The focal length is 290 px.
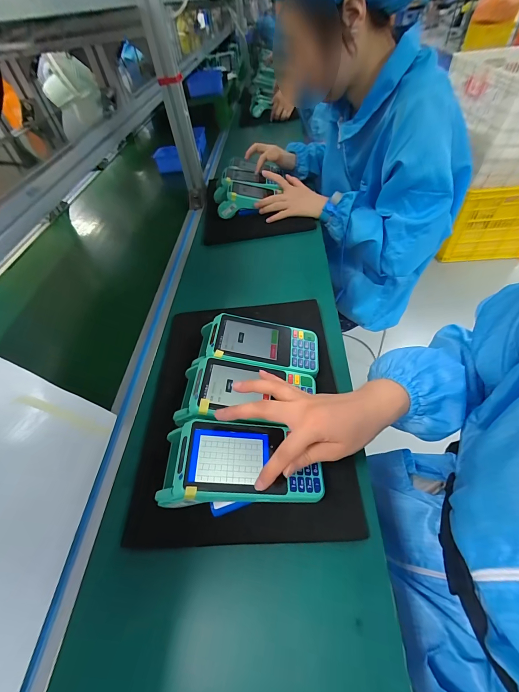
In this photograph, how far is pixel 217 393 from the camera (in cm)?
33.7

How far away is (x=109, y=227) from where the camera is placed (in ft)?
4.082

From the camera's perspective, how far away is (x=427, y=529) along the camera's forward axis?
0.346 metres

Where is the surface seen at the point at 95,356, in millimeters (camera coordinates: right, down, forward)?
(-447, 29, 792)

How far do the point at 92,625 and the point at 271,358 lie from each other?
0.334 metres

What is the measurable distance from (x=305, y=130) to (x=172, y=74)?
2.539ft

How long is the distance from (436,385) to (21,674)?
47.7 cm

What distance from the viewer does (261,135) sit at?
1126 millimetres

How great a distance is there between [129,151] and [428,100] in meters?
1.015

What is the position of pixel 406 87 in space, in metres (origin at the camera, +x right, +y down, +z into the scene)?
(0.235, -0.413, 0.465)

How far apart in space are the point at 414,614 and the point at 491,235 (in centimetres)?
175.8

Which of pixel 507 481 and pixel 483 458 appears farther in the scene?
pixel 483 458

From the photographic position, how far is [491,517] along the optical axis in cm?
20.9

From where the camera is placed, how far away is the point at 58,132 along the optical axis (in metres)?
0.642

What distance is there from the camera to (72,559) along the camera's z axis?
34.8 centimetres

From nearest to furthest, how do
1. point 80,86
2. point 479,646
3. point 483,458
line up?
point 483,458, point 479,646, point 80,86

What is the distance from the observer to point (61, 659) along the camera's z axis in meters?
0.274

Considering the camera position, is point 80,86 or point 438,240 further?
point 80,86

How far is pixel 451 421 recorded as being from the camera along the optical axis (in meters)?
0.310

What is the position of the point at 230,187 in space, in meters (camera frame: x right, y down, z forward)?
(-0.066, -0.359, 0.661)

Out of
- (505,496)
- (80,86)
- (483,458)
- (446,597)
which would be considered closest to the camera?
(505,496)

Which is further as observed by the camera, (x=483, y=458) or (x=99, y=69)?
(x=99, y=69)

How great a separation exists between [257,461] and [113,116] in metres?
0.721
